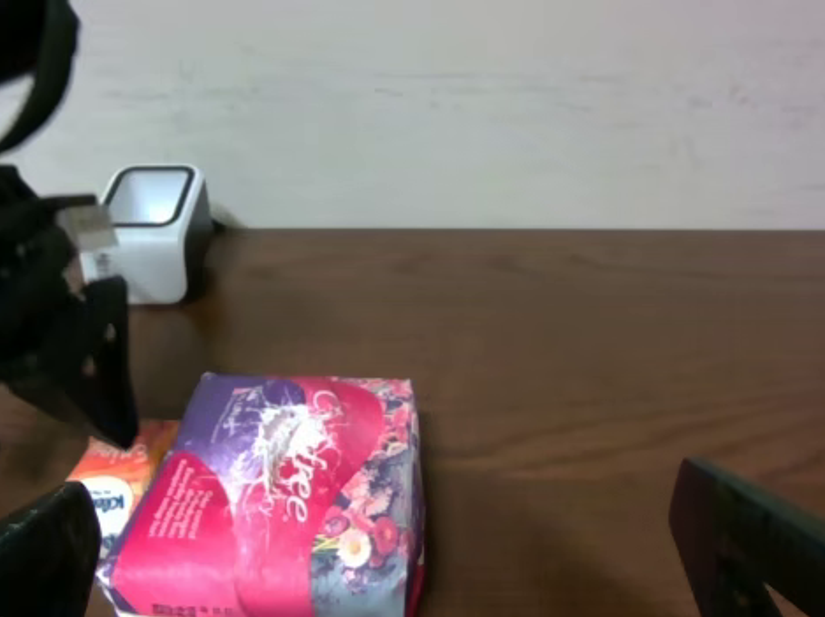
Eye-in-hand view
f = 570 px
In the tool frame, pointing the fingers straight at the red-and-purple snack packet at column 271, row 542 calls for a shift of 3.8 centimetres to the left and 9.9 centimetres down.
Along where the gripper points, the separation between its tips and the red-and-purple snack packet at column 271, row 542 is 9.0 centimetres.
